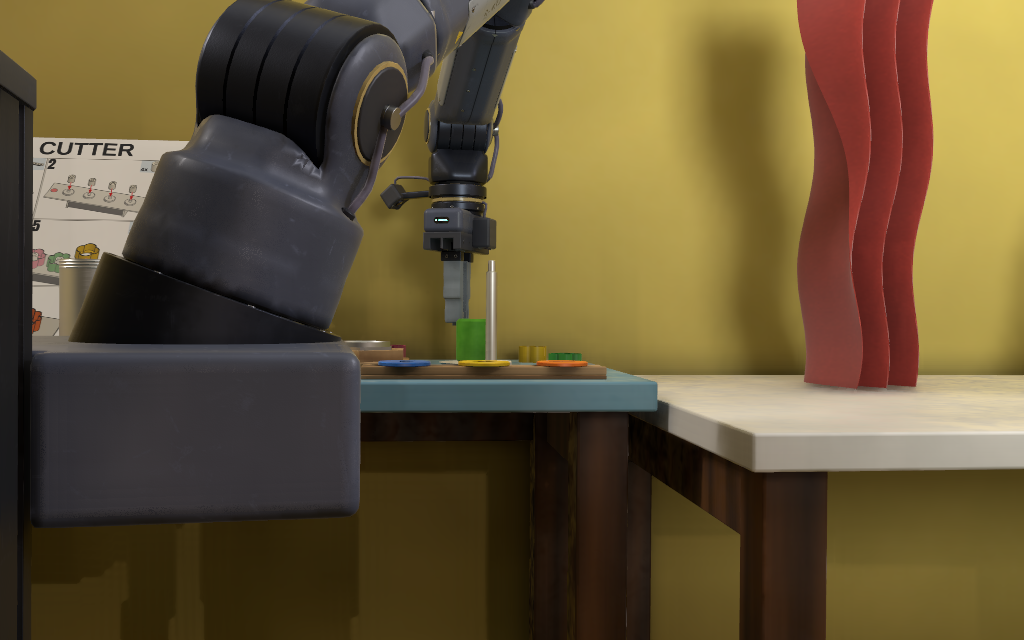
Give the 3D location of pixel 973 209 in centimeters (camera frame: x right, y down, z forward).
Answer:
(64.6, -15.5, 131.6)

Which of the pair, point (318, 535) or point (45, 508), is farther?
point (318, 535)

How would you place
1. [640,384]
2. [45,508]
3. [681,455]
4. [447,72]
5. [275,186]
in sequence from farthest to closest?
[447,72] → [681,455] → [640,384] → [275,186] → [45,508]

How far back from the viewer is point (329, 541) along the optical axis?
4.008ft

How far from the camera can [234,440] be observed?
43.7cm

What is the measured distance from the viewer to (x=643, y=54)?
1.26m

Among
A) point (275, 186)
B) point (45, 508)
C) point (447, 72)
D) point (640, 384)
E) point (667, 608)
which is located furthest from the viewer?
point (667, 608)

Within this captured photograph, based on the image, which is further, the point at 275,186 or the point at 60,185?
the point at 60,185

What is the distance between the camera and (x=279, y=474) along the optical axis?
1.448 ft

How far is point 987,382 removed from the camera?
1.17 m

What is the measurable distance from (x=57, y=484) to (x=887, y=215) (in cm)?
84.6

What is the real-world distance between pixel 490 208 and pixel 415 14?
0.59 metres

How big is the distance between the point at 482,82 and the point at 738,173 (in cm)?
43.9

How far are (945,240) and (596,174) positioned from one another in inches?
19.78

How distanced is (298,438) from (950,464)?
1.562 feet

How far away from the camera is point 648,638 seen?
1193 mm

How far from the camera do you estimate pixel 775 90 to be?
128.2cm

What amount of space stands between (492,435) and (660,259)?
1.082 feet

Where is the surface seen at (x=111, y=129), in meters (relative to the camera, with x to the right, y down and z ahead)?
(-0.506, -0.241, 1.186)

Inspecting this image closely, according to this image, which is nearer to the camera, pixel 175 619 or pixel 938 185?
pixel 175 619

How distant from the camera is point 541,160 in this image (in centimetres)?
124.8

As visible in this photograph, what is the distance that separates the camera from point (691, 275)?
1.27 m

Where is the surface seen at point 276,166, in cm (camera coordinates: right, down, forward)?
(-14.3, -9.3, 57.1)
